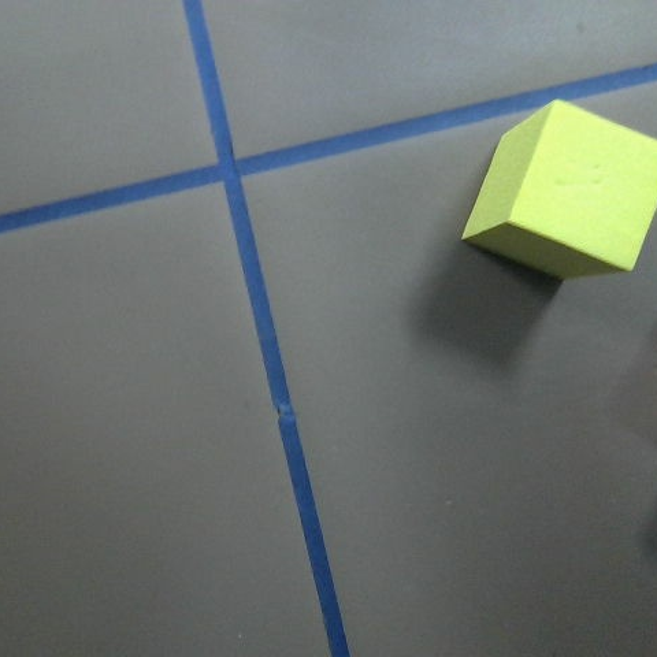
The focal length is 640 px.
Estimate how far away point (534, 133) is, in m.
0.298
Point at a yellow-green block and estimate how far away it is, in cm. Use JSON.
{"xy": [572, 192], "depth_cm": 28.9}
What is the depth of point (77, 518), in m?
0.348
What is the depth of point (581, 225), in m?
0.289
